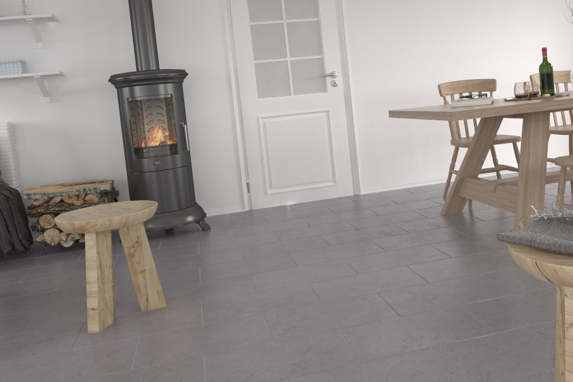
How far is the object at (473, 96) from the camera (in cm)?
352.3
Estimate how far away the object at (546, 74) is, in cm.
360.5
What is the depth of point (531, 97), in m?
3.601
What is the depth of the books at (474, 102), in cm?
352.5
